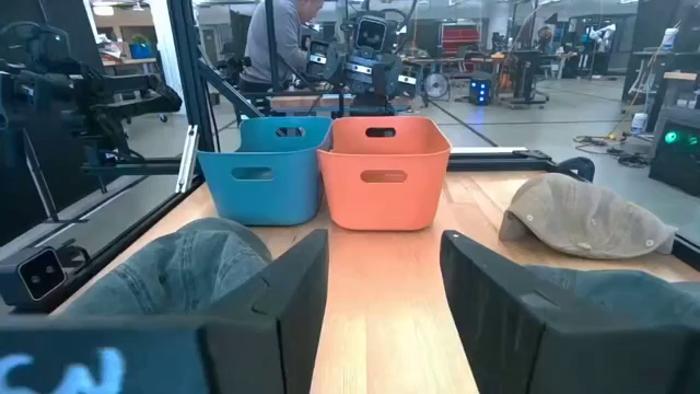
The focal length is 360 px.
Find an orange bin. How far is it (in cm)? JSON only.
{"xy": [383, 173], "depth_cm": 45.0}
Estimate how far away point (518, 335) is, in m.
0.067
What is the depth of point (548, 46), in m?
4.416
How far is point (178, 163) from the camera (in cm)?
81.0
